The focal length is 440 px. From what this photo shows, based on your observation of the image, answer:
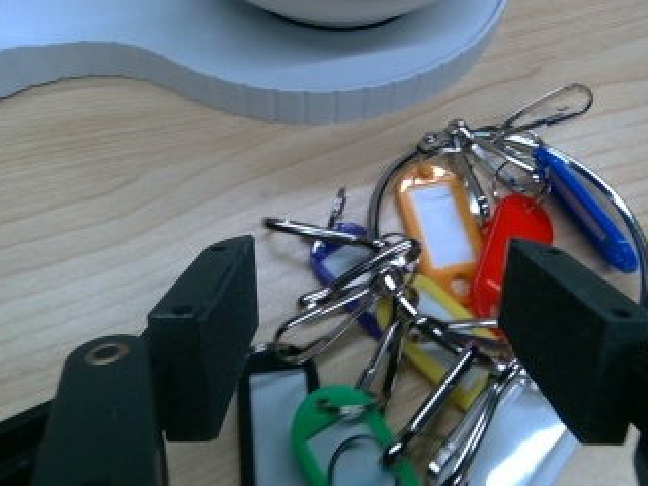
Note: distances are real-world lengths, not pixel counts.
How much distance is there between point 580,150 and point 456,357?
9.7cm

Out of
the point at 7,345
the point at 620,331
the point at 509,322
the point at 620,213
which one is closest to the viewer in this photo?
the point at 620,331

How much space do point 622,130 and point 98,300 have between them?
0.622ft

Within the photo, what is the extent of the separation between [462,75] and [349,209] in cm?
7.4

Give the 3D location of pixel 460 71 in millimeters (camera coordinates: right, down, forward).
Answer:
(52, -65, 165)

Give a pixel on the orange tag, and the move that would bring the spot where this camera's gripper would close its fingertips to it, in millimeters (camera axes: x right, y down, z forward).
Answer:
(438, 223), offset (23, -14, 27)

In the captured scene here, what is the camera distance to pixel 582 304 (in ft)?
0.222

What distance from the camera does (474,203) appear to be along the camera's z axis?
142 mm

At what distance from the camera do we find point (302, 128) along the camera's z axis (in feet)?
0.508

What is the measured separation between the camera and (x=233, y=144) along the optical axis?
151mm

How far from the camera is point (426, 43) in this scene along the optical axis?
0.157m

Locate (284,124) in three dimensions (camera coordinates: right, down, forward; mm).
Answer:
(-14, -42, 155)

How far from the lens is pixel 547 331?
7.6 centimetres

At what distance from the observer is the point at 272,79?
0.476 feet

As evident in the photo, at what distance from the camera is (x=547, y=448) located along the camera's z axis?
0.109 m

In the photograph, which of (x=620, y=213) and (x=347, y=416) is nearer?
(x=347, y=416)

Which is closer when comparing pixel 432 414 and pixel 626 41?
pixel 432 414

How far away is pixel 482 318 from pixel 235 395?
70mm
